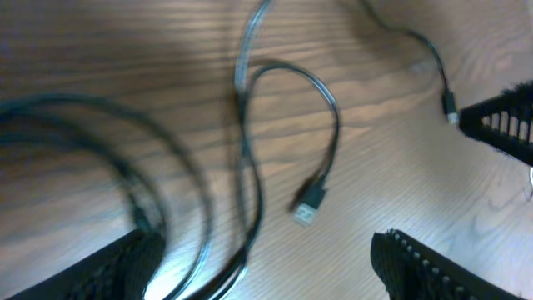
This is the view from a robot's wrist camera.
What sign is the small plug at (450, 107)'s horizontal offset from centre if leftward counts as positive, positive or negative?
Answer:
negative
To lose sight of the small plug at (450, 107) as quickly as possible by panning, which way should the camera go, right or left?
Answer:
left
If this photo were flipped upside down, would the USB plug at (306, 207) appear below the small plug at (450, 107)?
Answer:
no
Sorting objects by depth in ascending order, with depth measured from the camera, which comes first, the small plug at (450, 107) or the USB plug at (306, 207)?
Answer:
the USB plug
